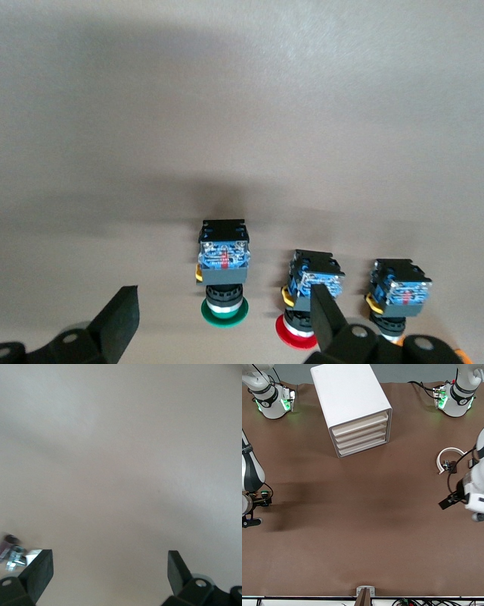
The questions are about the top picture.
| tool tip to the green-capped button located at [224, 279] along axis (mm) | 47 |
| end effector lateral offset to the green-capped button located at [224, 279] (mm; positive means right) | -3 |
